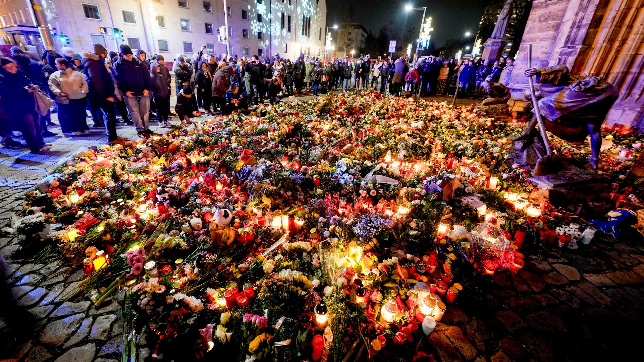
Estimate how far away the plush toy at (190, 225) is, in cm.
362.1
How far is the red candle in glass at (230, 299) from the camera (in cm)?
263.3
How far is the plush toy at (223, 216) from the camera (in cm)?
365.2
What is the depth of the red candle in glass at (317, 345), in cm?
222.4
